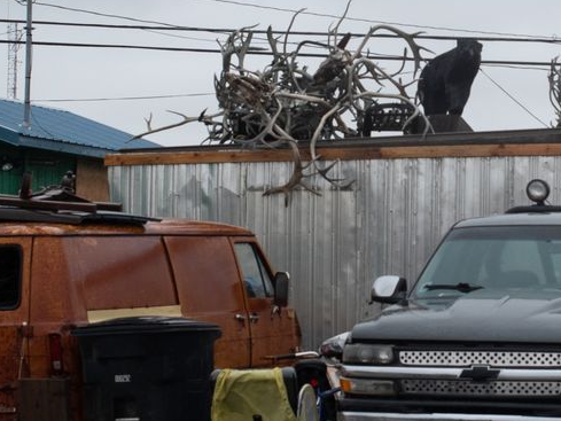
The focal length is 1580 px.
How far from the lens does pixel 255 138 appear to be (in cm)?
1636

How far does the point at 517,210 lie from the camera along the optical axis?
1178cm

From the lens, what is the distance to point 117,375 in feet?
35.7

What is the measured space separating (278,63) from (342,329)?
299 cm

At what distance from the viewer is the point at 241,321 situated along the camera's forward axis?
1293 cm

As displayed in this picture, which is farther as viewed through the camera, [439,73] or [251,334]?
[439,73]

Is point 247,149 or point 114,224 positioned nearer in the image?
point 114,224

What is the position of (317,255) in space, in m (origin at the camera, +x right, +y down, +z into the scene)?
(0.36, 0.44, 15.58)

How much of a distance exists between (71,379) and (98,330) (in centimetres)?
46

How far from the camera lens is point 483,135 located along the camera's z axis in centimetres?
1479

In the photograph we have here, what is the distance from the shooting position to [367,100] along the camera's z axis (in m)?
16.6

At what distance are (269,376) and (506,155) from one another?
474cm

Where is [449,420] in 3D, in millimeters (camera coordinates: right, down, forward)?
(1004, 1251, 9343)

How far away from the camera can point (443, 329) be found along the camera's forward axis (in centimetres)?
955

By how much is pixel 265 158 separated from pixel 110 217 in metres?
4.10

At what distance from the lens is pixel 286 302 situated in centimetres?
1331

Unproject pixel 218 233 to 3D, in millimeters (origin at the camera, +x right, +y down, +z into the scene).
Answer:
(-508, 190, 13044)

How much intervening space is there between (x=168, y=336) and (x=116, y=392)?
20.6 inches

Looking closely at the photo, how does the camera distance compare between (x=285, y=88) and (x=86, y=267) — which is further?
(x=285, y=88)

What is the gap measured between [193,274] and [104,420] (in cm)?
196

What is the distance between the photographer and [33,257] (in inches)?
443

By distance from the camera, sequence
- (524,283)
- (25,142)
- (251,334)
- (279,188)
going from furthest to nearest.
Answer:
(25,142), (279,188), (251,334), (524,283)

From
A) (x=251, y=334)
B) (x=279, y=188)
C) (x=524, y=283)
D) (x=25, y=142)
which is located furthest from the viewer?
(x=25, y=142)
